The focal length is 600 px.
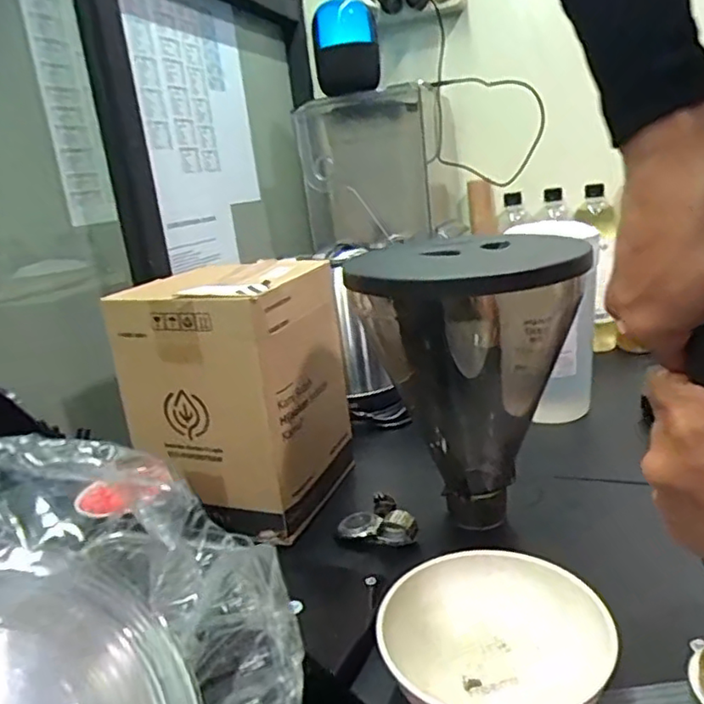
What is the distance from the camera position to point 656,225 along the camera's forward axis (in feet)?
0.852

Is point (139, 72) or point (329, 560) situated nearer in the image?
point (329, 560)

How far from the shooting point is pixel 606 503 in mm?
594

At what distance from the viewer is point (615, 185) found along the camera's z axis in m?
1.014

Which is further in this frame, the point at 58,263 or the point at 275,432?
the point at 58,263

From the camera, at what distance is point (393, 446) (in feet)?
2.606

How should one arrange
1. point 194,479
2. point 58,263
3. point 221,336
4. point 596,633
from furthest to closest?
point 58,263 > point 194,479 > point 221,336 > point 596,633

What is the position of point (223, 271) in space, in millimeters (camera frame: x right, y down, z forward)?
(-138, -87, 653)

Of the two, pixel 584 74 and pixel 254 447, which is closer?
pixel 254 447

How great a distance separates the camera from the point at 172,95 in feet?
2.561

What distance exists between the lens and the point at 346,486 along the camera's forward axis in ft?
2.251

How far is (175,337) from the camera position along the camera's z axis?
54.1 cm

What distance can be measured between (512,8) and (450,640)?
3.223 feet

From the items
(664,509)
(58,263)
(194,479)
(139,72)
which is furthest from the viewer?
(58,263)

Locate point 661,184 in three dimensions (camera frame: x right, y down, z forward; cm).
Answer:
(13.1, -7.1, 25.5)

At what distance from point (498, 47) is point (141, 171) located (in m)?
0.652

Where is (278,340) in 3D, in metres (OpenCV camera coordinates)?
(-0.066, -0.010, 0.540)

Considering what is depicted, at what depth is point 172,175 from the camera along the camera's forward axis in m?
0.787

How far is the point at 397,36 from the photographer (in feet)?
3.398

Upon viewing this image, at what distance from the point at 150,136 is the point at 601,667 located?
71.3cm

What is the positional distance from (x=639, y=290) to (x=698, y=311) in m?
0.027

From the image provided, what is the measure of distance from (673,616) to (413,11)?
3.136 ft

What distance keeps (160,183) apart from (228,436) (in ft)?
1.250
